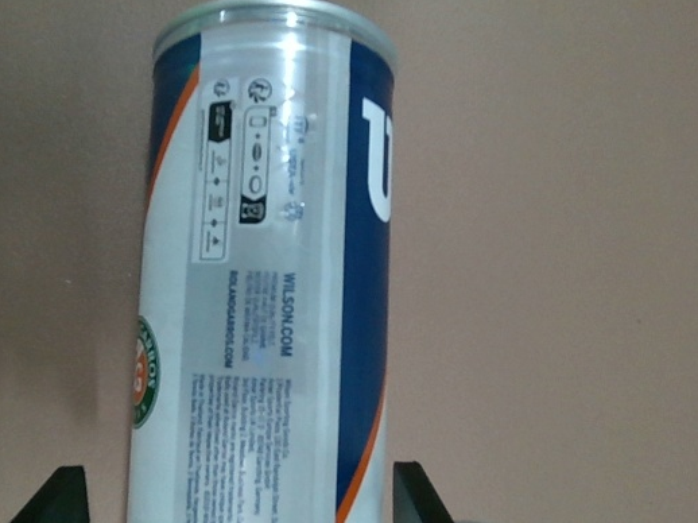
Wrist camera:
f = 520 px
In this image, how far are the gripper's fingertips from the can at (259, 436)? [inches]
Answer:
~1.3 inches
